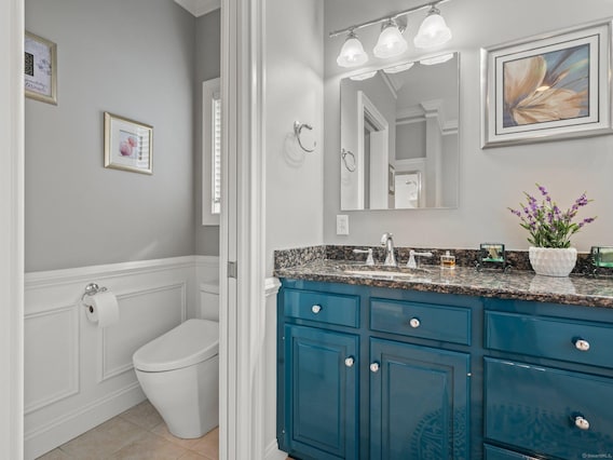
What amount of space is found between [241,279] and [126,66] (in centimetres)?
164

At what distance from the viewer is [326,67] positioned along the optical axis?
2139 mm

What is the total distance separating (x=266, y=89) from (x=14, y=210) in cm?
113

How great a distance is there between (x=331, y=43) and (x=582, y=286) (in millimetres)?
1787

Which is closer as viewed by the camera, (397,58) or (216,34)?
(397,58)

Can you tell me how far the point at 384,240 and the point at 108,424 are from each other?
188 cm

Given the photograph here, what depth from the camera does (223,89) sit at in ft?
4.85

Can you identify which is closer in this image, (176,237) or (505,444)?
(505,444)

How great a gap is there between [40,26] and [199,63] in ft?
3.68

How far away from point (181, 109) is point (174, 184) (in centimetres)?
56

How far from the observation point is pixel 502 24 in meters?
1.72

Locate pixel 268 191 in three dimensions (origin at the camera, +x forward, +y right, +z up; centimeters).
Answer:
(159, -18, 18)

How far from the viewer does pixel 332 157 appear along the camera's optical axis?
214 centimetres

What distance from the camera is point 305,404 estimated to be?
1.57 m

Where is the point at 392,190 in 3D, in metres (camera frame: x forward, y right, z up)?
(1.96, 0.48, 0.22)

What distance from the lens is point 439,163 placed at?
1851mm

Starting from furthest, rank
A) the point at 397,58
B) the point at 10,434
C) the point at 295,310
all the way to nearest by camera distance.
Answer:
the point at 397,58
the point at 295,310
the point at 10,434

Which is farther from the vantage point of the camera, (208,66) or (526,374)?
(208,66)

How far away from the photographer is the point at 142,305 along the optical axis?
7.34 ft

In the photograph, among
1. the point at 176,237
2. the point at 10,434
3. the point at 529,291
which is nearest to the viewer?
the point at 10,434

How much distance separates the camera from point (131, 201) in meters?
2.18

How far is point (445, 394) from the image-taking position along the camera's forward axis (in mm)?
1297

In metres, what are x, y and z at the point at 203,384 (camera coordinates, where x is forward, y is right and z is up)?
(1.81, -0.54, -0.81)
